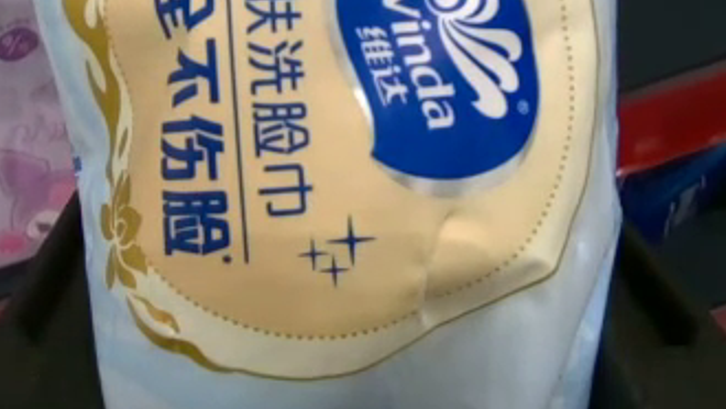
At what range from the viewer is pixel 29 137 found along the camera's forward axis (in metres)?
0.277

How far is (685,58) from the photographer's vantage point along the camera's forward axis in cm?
39.7

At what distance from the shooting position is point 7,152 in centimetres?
27.8

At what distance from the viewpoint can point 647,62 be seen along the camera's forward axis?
1.300ft

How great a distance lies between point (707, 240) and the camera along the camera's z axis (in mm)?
807

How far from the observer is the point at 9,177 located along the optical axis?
0.933ft

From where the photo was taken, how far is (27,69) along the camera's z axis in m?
0.281

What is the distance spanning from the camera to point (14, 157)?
280 mm

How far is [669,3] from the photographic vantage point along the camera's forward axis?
0.418 m
